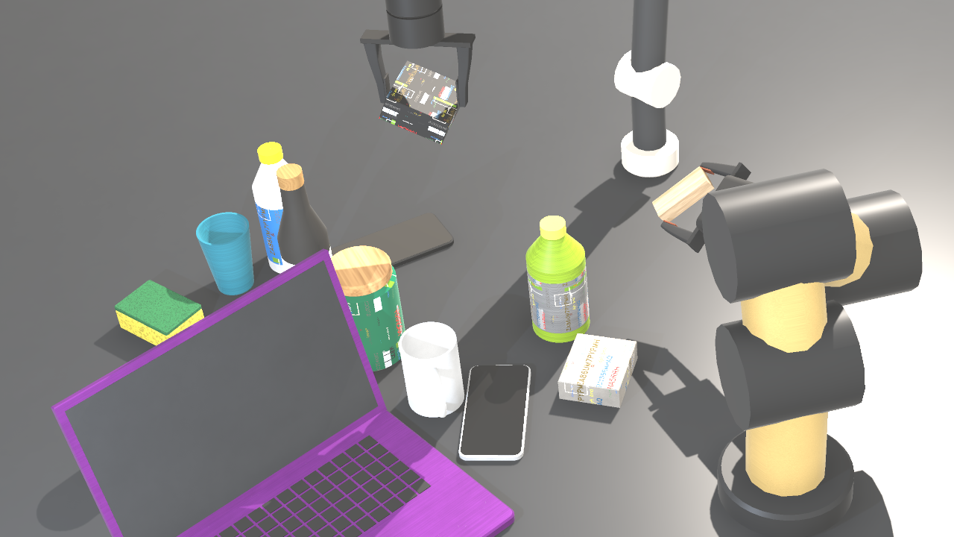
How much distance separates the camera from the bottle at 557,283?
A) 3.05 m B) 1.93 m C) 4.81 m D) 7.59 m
B
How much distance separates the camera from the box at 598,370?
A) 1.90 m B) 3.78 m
A
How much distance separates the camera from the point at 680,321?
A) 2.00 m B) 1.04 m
A
